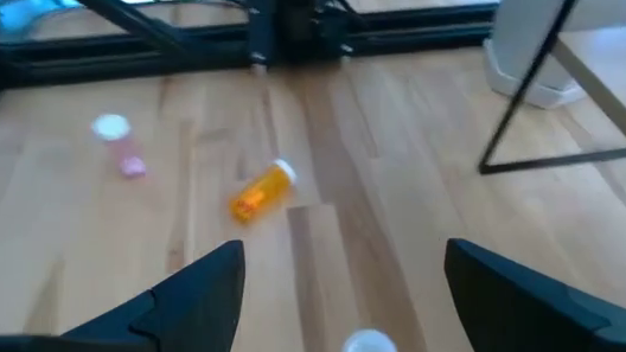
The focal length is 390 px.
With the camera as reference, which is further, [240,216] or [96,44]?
[96,44]

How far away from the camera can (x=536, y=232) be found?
0.331m

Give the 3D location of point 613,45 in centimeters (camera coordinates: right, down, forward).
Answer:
(19.6, -8.5, 25.1)

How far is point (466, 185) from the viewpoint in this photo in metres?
0.364

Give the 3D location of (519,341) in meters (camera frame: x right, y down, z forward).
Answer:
(0.041, 0.033, 0.074)

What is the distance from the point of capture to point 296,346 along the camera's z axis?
0.271m

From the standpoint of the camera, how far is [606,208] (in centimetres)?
34.7

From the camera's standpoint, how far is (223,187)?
36.2 cm

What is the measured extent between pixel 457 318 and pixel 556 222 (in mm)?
137

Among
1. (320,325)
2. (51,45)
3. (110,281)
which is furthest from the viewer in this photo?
(51,45)

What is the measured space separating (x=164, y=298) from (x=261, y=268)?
24.6 cm

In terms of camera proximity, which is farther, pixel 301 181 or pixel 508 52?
pixel 508 52

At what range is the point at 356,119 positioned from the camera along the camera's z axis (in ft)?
1.384

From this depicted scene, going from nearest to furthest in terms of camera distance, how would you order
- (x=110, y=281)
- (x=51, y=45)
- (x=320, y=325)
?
(x=320, y=325)
(x=110, y=281)
(x=51, y=45)

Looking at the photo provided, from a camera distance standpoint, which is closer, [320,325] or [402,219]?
[320,325]

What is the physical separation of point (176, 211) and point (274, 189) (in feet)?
0.296

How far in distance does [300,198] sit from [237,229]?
63mm

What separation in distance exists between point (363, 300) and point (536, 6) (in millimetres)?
326

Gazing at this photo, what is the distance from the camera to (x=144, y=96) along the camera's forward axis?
1.464ft

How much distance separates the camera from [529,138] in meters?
0.403

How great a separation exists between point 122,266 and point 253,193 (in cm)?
12.1

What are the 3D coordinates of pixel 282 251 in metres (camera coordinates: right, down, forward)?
(-0.025, 0.063, 0.319)

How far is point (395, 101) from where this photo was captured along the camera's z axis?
440mm
